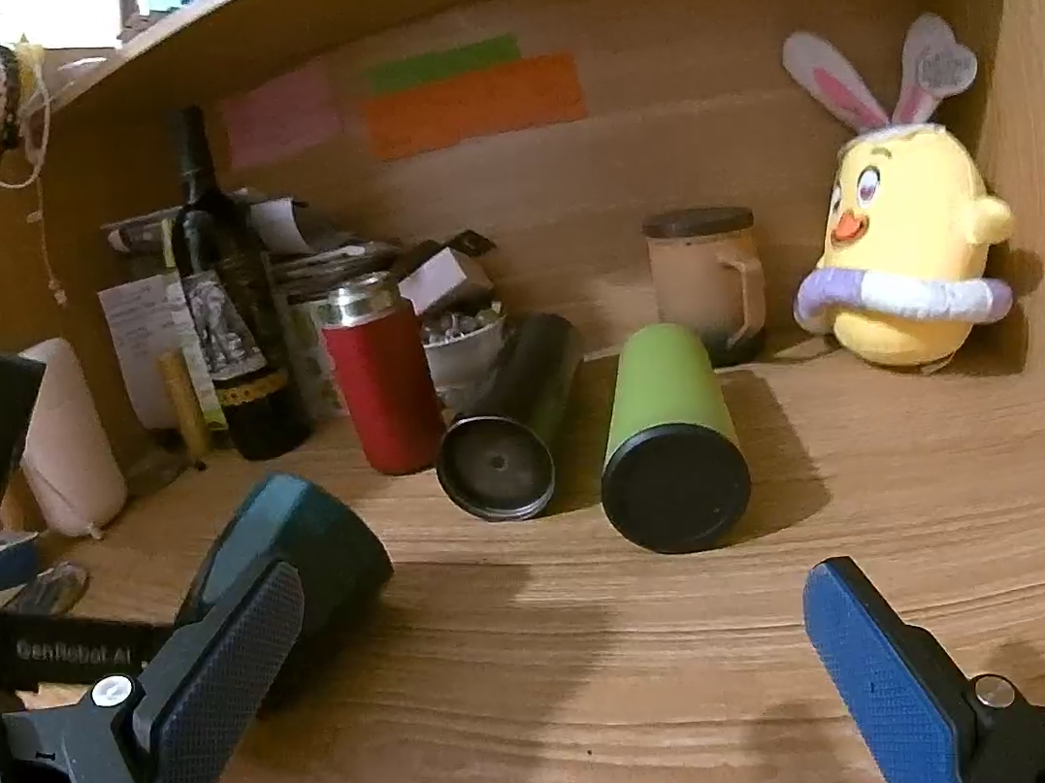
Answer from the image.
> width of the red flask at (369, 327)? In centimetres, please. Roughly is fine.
The red flask at (369, 327) is roughly 6 centimetres across.
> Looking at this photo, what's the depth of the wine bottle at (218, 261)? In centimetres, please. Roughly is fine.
Relative to the camera, the wine bottle at (218, 261) sits at a depth of 41 centimetres.
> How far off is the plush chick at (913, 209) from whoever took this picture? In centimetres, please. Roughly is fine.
In this image, the depth of the plush chick at (913, 209) is roughly 33 centimetres.
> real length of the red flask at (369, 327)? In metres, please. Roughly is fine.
Lengthwise, the red flask at (369, 327) comes in at around 0.13 metres.
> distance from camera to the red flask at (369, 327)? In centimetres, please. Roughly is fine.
Measured from the camera, the red flask at (369, 327) is 36 centimetres away.
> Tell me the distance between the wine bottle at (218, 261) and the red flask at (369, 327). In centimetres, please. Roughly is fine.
The distance from the wine bottle at (218, 261) to the red flask at (369, 327) is 17 centimetres.
